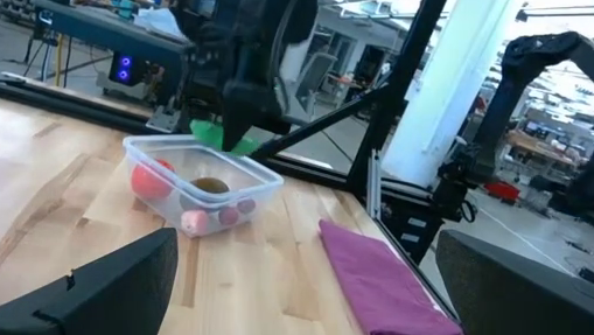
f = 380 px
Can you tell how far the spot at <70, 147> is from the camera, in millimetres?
Its depth is about 579 millimetres.
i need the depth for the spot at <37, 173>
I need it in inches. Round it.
19 inches or so.
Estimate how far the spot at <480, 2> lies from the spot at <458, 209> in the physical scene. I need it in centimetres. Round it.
I'd say 320 centimetres.
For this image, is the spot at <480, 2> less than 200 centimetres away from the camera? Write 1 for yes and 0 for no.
0
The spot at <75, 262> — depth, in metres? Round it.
Somewhere near 0.35 metres.
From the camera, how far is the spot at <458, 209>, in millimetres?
Roughly 934 millimetres.
